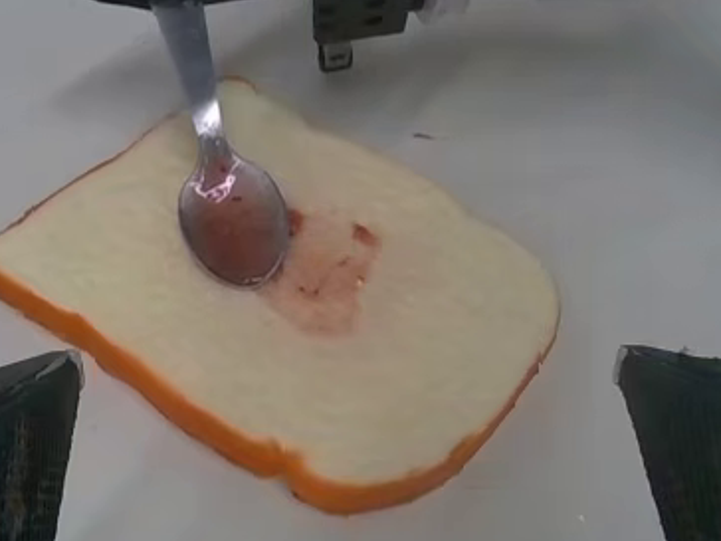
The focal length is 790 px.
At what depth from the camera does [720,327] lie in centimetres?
23.7

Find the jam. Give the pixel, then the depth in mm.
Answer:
(323, 266), 230 mm

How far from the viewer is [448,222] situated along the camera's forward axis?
0.25 metres

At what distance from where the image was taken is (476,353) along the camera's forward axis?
21.4 centimetres

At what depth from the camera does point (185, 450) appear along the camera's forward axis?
0.19 meters

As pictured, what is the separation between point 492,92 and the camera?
30.4 centimetres

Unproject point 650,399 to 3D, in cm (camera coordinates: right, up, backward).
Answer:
(3.5, -1.6, -9.7)

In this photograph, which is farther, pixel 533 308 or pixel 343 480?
pixel 533 308

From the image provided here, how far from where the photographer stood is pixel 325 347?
0.21 meters

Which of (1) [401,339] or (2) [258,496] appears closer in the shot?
(2) [258,496]

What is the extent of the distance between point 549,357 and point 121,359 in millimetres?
117

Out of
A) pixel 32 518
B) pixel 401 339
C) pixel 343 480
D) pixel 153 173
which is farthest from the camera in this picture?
pixel 153 173

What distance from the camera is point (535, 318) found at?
0.742ft

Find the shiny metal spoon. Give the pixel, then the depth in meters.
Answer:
[226,203], 0.222 meters

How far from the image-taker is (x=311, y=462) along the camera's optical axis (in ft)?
0.61

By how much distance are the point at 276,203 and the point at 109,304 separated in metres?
0.06

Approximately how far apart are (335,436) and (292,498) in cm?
1.8

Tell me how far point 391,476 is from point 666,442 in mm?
103

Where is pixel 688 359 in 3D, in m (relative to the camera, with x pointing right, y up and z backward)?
(0.038, -0.010, -0.093)
